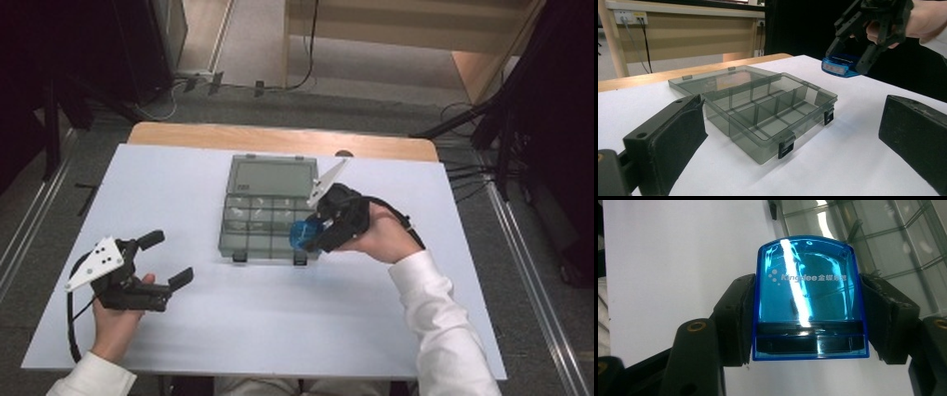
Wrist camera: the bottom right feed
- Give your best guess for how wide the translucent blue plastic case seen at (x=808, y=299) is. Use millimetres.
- Something like 48 mm.
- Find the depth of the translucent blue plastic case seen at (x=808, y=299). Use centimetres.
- About 9 cm from the camera.
